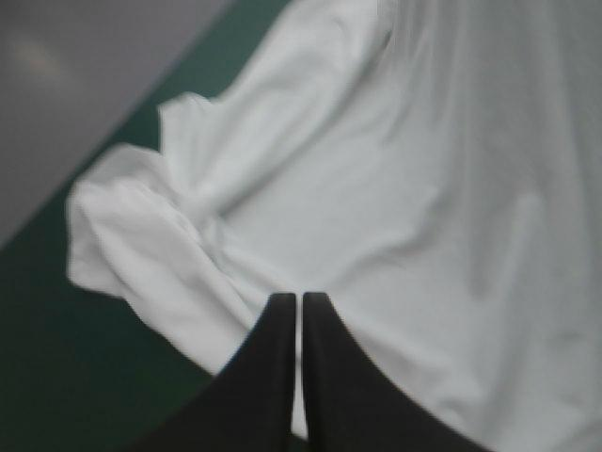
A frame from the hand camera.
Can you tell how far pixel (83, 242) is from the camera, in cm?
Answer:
I'd estimate 51.4 cm.
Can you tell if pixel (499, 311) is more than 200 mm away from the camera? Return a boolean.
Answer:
True
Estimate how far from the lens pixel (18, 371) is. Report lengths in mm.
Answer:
Its depth is about 468 mm.
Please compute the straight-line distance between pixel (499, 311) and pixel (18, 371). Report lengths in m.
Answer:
Approximately 0.452 m.
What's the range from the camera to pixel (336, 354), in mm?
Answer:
The camera is 86 mm from pixel (336, 354).
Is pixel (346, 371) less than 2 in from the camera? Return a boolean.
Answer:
False
